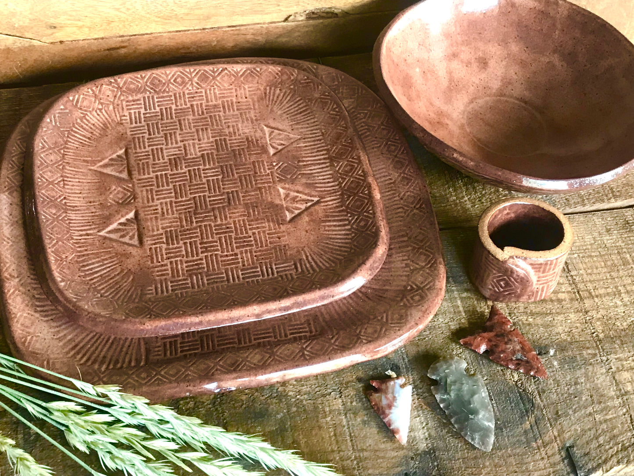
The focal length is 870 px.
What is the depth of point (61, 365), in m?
0.40
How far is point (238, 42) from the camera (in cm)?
52.8
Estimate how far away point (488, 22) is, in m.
0.51
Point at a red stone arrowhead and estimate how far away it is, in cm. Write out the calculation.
Position in the image: (506, 345)
Opposite edges: (484, 329), (547, 375)
Span in the image = √((547 - 484)² + (375 - 329)²) = 78 px
Actual span ≈ 3.8 cm
Depth = focal length · actual span / span in the image = 870 · 3.8 / 78 = 42.4 cm
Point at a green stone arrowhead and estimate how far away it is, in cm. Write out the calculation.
Position in the image: (464, 401)
Opposite edges: (440, 358), (490, 450)
Span in the image = √((490 - 440)² + (450 - 358)²) = 105 px
Actual span ≈ 5.0 cm
Depth = focal length · actual span / span in the image = 870 · 5.0 / 105 = 41.4 cm
